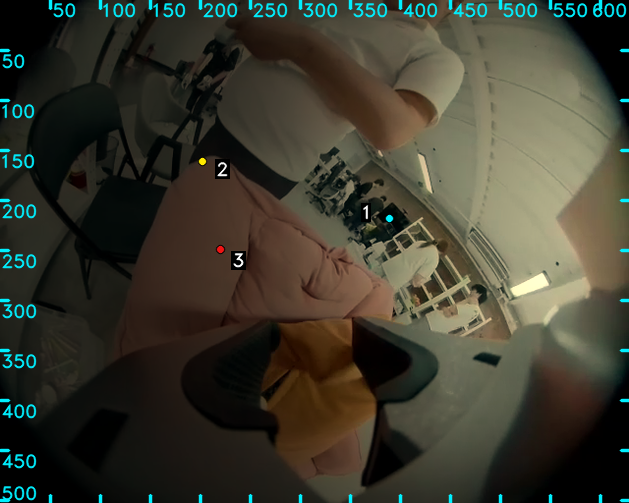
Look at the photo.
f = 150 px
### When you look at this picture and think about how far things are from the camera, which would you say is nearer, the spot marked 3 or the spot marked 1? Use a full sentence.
For the spot marked 3 versus the spot marked 1, closer to the camera is the spot marked 3.

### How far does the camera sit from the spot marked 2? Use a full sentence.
The camera sees the spot marked 2 at a depth of 0.13 metres.

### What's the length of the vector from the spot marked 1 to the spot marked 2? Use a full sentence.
The real-world distance between the spot marked 1 and the spot marked 2 is approximately 4.78 metres.

